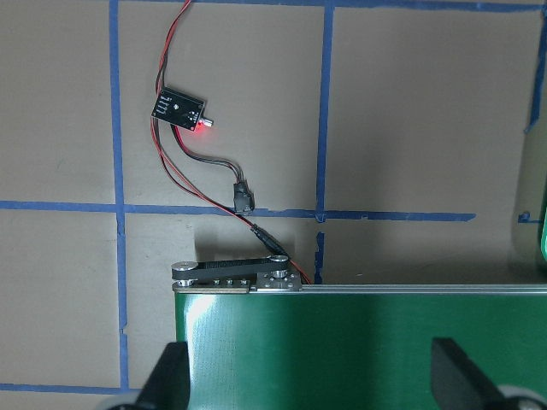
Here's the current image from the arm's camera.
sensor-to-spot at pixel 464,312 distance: 41.8 cm
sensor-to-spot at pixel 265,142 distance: 46.6 cm
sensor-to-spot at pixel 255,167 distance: 47.1 cm
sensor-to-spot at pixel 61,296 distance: 49.5 cm
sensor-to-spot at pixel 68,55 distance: 45.3 cm
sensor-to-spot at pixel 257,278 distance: 43.9 cm
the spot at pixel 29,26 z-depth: 44.8 cm
